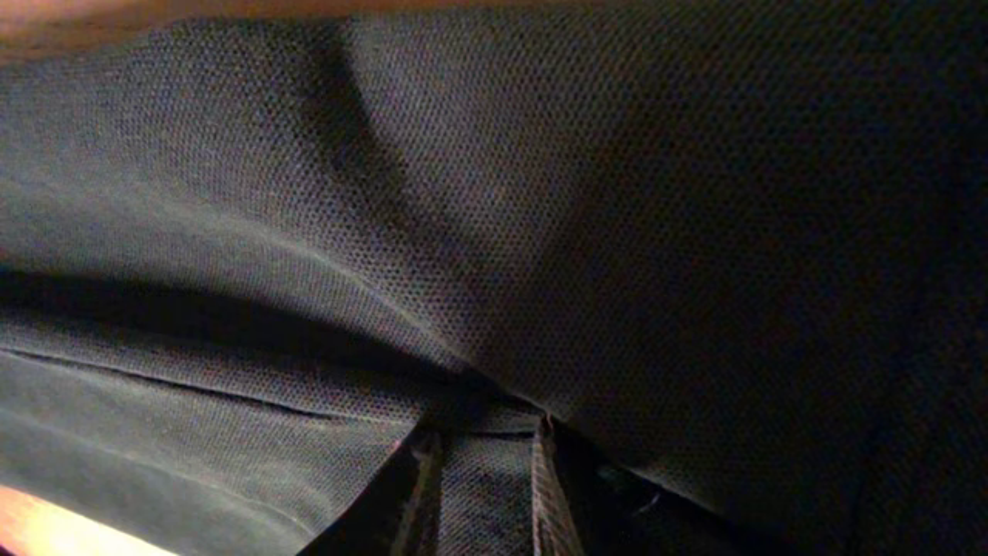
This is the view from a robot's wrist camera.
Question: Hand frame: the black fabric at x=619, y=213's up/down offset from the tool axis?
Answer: It's 2.0 in up.

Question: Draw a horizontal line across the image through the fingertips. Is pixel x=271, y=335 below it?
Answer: No.

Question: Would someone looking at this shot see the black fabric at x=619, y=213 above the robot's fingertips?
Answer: Yes.

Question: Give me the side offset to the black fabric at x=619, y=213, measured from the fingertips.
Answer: Approximately 0.7 in to the right.

